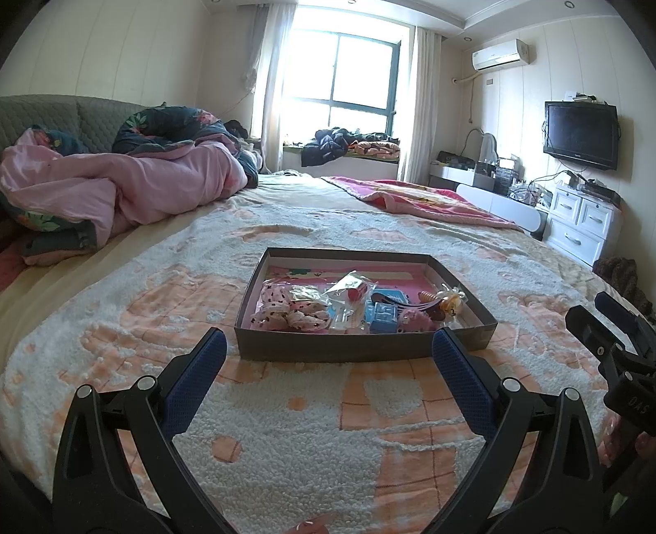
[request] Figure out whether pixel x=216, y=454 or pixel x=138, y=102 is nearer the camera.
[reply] pixel x=216, y=454
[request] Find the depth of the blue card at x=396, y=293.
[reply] 382 millimetres
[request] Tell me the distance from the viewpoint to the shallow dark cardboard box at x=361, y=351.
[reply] 241 millimetres
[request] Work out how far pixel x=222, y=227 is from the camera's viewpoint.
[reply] 598 millimetres
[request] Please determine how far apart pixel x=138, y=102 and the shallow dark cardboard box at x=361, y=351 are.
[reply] 2223 millimetres
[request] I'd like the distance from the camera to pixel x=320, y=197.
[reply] 1058 millimetres
